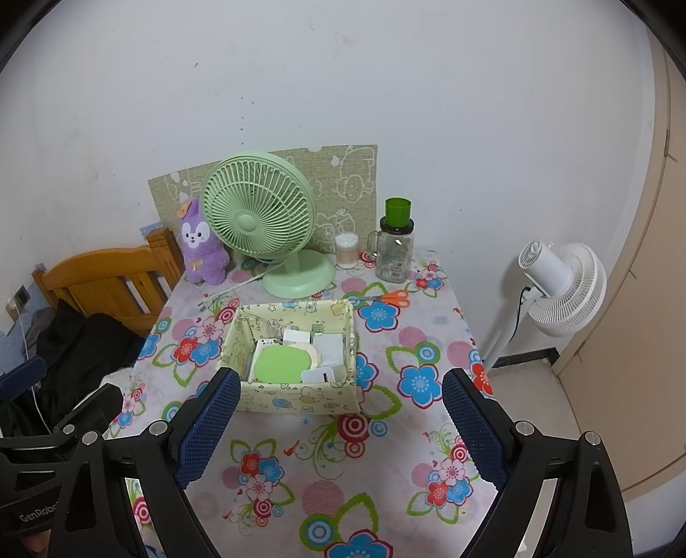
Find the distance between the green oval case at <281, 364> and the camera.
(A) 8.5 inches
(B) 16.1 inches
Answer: B
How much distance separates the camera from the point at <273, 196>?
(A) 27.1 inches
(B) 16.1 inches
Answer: B
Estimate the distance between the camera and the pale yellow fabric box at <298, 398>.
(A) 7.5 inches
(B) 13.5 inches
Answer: B
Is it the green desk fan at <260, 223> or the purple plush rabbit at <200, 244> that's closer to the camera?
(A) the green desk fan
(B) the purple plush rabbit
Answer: A
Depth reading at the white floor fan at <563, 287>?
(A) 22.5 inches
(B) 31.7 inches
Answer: A
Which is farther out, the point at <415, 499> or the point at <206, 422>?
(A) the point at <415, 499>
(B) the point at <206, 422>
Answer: A
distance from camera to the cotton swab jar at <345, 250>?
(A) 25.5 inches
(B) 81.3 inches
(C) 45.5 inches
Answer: A
